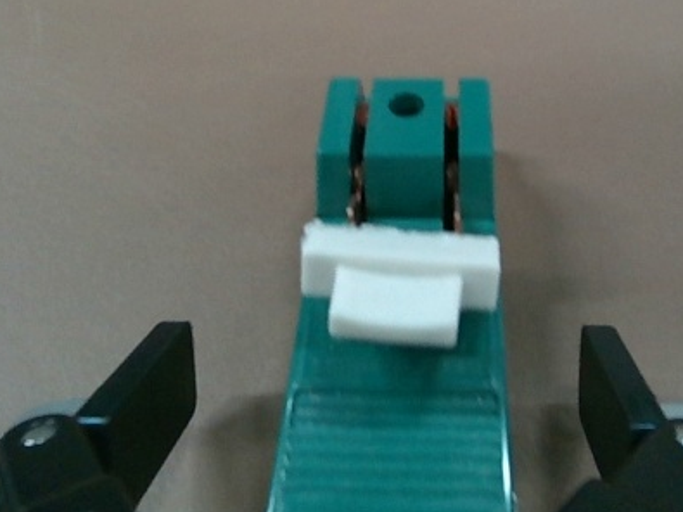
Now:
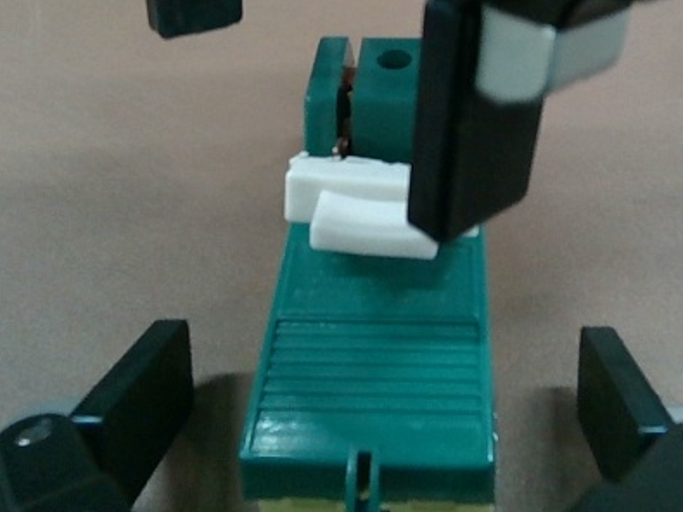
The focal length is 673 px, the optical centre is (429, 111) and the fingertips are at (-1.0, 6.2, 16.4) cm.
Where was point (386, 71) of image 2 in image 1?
[398, 119]
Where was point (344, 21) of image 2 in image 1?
[352, 45]
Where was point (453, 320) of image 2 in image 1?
[472, 390]
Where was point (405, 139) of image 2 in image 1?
[419, 192]
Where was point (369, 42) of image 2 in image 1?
[380, 83]
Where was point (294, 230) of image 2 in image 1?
[311, 304]
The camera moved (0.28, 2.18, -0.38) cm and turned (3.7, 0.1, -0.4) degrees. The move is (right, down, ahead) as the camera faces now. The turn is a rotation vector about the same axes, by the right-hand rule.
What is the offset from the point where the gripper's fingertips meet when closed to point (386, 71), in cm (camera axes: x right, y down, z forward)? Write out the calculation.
Match in image 1: (398, 119)
Lens distortion: small
Corrected for the turn = (398, 119) rotated by (-3.7, -0.1, 0.4) degrees = (397, 162)
Disparity in y = 162 - 71 = 91 px
Pixels from centre = 162 - 111 = 51 px
Depth = (focal length · move down - pixels from centre · move ahead) / disparity = (673 · 2.18 - 51 · (-0.38)) / 91 = (1467.14 - (-19.38)) / 91 = 1486.52 / 91 = 16.3 cm
Right of the camera = (x - centre x) · depth / focal length = (386 - 429) · 16.3 / 673 = -1.0 cm
Down from the camera = (y - centre y) · depth / focal length = (71 - 111) · 16.3 / 673 = -1.0 cm
Offset = (right, down, depth) - fingertips = (-1.0, -1.0, 16.3) - (-1.0, 6.2, 16.4) = (0.0, -7.2, -0.1) cm
Is that point where the fingertips would close? no
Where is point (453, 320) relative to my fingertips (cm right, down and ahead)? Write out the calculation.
Match in image 1: (472, 390)
Lens distortion: small
Corrected for the turn = (472, 390) rotated by (-3.7, -0.1, 0.4) degrees = (470, 443)
Disparity in y = 443 - 320 = 123 px
Pixels from centre = 443 - 111 = 332 px
Depth = (focal length · move down - pixels from centre · move ahead) / disparity = (673 · 2.18 - 332 · (-0.38)) / 123 = (1467.14 - (-126.16)) / 123 = 1593.3 / 123 = 13.0 cm
Right of the camera = (x - centre x) · depth / focal length = (453 - 429) · 13.0 / 673 = 0.5 cm
Down from the camera = (y - centre y) · depth / focal length = (320 - 111) · 13.0 / 673 = 4.0 cm
Offset = (right, down, depth) - fingertips = (0.5, 4.0, 13.0) - (-1.0, 6.2, 16.4) = (1.5, -2.2, -3.4) cm
Is that point where the fingertips would close? no
